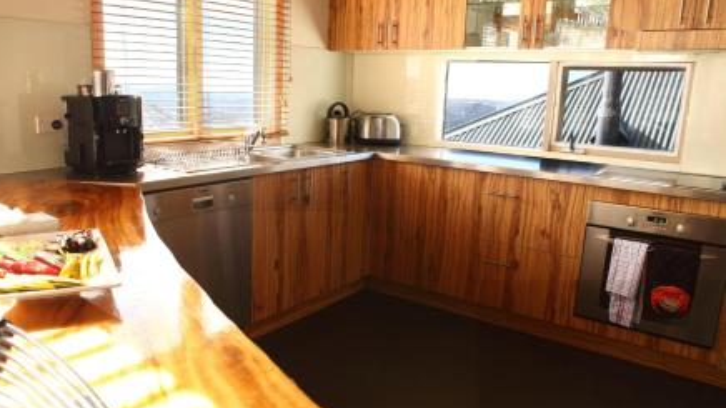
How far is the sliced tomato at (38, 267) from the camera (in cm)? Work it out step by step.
Opposite edges: (14, 267), (61, 268)
Actual span ~ 9.4 cm
Span in the image = sqrt((61 - 14)**2 + (268 - 267)**2) = 47 px
Focal length ~ 590 px
Depth = focal length * actual span / span in the image = 590 * 9.4 / 47 = 118.0 cm
